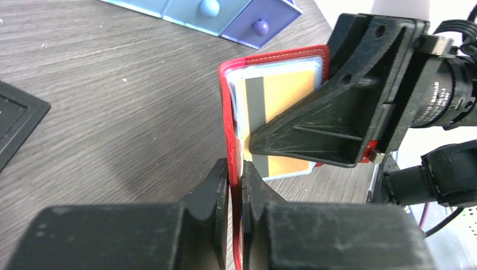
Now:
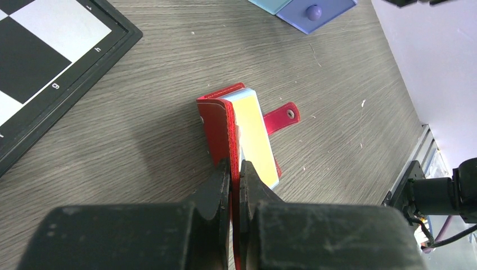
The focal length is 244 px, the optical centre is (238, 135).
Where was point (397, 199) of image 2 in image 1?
[379, 196]
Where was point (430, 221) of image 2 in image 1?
[412, 211]
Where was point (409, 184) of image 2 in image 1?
[385, 178]
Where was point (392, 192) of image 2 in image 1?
[371, 191]
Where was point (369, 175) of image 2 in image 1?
[348, 181]
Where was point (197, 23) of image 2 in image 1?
[129, 66]
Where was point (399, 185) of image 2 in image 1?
[376, 182]
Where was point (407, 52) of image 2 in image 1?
hidden
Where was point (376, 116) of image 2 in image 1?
hidden
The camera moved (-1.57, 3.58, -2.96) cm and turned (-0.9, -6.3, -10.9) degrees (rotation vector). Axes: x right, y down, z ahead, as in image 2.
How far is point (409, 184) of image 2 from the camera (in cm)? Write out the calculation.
Match in image 1: (385, 178)
Lens distortion: small
Corrected for the turn = (385, 178) rotated by (0.9, 6.3, 10.9) degrees = (412, 209)
Shift in y = 209 - 184 = 25 px
Pixels from centre = 209 - 135 = 74 px
Depth = (focal length * move down - pixels from centre * move ahead) / shift = (244 * 3.58 - 74 * (-2.96)) / 25 = (873.52 - (-219.04)) / 25 = 1092.56 / 25 = 43.7 cm
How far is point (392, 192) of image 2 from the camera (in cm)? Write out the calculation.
Match in image 1: (371, 191)
Lens distortion: small
Corrected for the turn = (371, 191) rotated by (0.9, 6.3, 10.9) degrees = (393, 219)
Shift in y = 219 - 192 = 27 px
Pixels from centre = 219 - 135 = 84 px
Depth = (focal length * move down - pixels from centre * move ahead) / shift = (244 * 3.58 - 84 * (-2.96)) / 27 = (873.52 - (-248.64)) / 27 = 1122.16 / 27 = 41.6 cm
